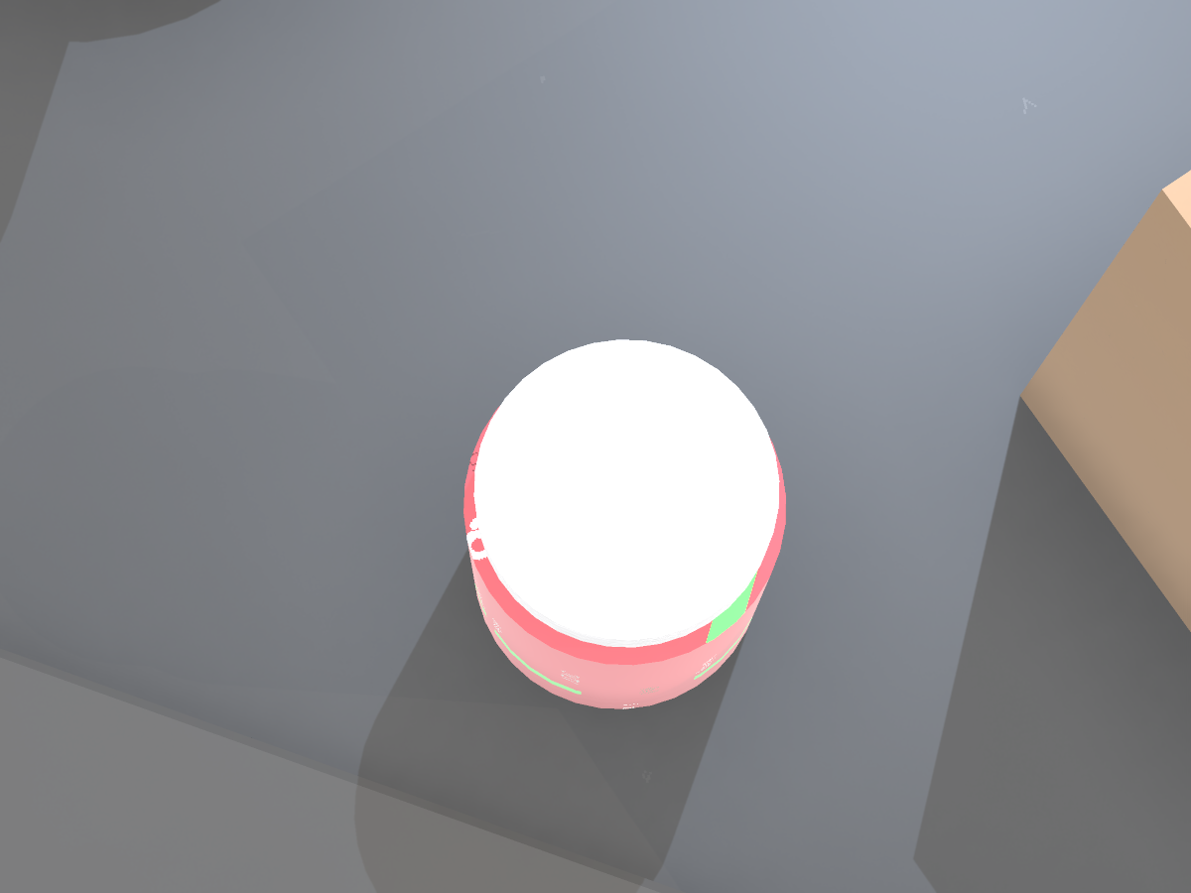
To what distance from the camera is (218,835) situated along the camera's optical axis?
67.2cm

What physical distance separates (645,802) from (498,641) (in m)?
0.05

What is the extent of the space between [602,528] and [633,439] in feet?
0.06

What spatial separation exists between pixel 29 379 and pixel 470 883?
15.6 cm

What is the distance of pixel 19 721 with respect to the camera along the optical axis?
0.68 meters

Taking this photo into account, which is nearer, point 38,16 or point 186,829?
point 186,829

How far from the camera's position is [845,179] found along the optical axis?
71.6 cm

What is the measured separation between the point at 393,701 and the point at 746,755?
8.1 centimetres

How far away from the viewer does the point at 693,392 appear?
60.0 centimetres

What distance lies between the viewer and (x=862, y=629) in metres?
0.69

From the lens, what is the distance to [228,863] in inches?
26.41

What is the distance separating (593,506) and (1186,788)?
6.94 inches

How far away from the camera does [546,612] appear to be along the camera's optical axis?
592 millimetres

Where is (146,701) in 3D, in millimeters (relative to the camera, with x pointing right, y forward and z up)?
(-100, 680, -57)

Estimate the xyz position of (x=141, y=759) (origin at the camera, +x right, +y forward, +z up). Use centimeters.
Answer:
(-10.1, 67.5, -6.9)

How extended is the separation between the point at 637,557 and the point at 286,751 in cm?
12.3

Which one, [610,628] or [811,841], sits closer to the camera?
[610,628]

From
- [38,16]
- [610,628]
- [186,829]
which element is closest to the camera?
[610,628]

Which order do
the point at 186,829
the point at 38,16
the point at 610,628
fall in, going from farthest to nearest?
1. the point at 38,16
2. the point at 186,829
3. the point at 610,628

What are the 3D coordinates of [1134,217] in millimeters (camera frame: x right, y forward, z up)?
(127, 715, 54)

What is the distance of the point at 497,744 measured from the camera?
0.69m

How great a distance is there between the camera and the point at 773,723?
69.0cm

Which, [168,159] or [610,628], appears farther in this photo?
[168,159]
